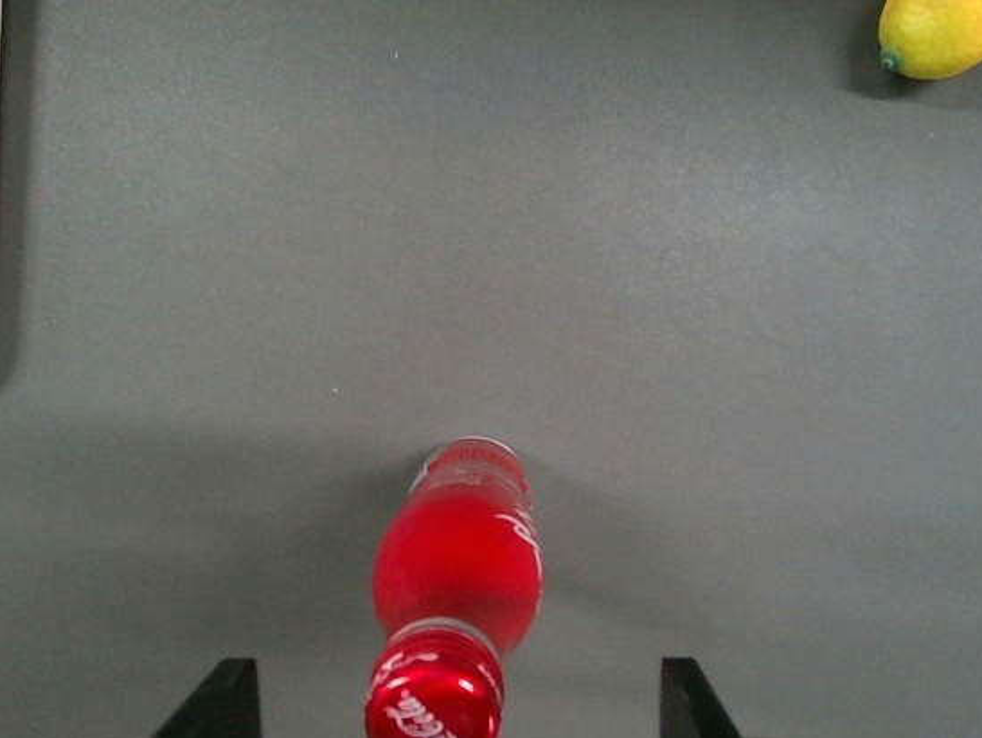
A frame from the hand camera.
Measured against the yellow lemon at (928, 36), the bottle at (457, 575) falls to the left in the image.
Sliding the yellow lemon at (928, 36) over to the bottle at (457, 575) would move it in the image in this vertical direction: down.
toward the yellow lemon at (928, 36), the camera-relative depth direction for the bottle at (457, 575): farther
